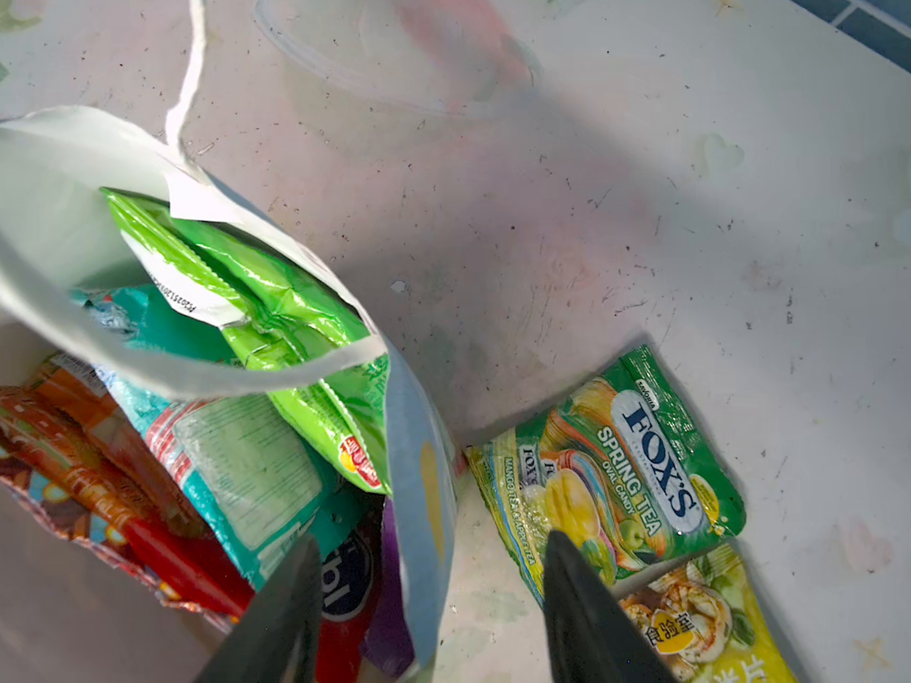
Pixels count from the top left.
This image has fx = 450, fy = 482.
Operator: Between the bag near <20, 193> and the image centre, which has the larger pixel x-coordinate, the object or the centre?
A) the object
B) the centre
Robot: B
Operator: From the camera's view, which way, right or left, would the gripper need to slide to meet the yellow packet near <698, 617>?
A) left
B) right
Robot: B
